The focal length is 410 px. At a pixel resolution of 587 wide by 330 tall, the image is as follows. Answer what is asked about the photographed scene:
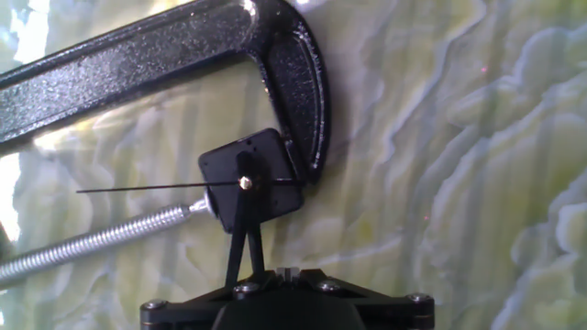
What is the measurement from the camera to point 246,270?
0.284 meters

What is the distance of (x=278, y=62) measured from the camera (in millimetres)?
267

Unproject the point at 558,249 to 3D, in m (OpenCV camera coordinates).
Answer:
(0.179, 0.060, 0.284)

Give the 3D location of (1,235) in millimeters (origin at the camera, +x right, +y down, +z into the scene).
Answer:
(-204, 51, 287)

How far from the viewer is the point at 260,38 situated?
26.5cm

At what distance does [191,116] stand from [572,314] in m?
0.295

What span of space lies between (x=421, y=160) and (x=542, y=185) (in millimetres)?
83

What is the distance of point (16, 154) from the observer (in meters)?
0.286

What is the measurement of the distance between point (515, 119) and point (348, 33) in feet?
0.419

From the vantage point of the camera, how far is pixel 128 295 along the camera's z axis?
0.287 meters

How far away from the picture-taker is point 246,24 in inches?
10.48

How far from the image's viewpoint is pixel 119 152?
0.937ft

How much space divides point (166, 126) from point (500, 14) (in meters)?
0.238

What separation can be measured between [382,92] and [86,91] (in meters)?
0.196

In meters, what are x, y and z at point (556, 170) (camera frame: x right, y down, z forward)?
(0.176, 0.007, 0.282)

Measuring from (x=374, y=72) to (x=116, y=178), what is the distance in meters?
0.191

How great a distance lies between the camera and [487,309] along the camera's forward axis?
0.285 meters

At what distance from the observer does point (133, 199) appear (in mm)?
286
